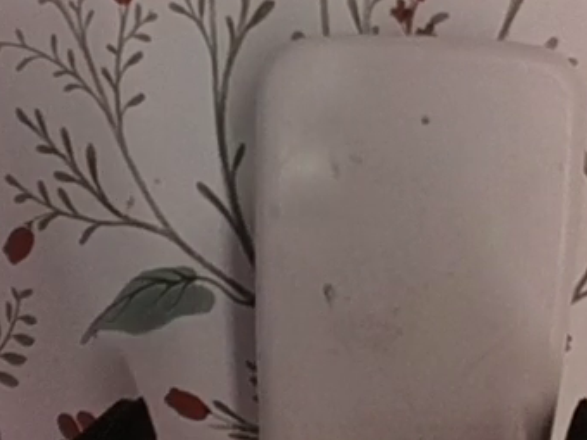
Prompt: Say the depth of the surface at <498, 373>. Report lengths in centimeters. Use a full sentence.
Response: The distance from the camera to the surface at <498, 373> is 9.2 cm.

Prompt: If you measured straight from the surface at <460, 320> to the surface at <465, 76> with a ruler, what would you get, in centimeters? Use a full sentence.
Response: In the real scene, the surface at <460, 320> and the surface at <465, 76> are separated by 3.9 cm, point to point.

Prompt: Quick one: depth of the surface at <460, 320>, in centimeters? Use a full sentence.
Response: Along the camera's viewing axis, the surface at <460, 320> is 9.1 cm out.

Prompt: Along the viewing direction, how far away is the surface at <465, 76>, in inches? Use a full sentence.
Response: In this image, the depth of the surface at <465, 76> is roughly 3.4 in.

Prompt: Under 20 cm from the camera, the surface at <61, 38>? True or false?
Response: true

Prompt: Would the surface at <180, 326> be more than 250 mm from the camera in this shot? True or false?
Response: false

